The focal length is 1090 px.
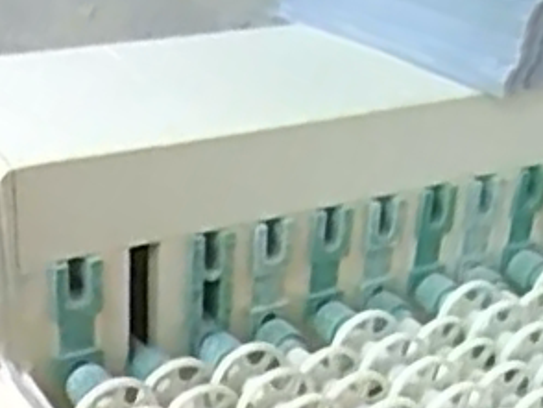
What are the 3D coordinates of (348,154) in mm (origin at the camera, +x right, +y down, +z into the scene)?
(38, -25, 544)

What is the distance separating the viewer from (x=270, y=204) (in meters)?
0.53

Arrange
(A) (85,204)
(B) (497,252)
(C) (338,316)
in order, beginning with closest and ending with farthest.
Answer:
(A) (85,204), (C) (338,316), (B) (497,252)

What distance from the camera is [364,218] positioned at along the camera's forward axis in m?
0.57

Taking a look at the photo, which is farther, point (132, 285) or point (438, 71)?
point (438, 71)

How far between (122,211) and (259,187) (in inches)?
2.81

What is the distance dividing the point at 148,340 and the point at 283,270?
0.253ft

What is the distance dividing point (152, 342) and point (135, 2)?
40.4cm

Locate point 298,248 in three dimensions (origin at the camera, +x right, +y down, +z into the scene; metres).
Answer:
(0.014, 0.023, 0.553)

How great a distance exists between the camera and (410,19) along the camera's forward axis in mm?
618

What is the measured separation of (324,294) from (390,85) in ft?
0.42

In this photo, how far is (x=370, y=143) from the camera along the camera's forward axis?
0.55 meters

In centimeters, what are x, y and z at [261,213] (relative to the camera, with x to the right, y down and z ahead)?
(-0.5, 0.5, 53.1)

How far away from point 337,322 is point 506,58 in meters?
0.16

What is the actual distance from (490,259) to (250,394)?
0.674 ft

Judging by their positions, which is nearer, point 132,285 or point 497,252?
point 132,285

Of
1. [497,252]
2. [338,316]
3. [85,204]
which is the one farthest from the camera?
[497,252]

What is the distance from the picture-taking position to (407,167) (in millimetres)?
568

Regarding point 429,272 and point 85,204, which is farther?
point 429,272

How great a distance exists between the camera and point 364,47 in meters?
0.65

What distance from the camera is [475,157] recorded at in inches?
23.35

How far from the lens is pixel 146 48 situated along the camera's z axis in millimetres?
617

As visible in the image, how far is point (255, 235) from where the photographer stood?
0.53 metres
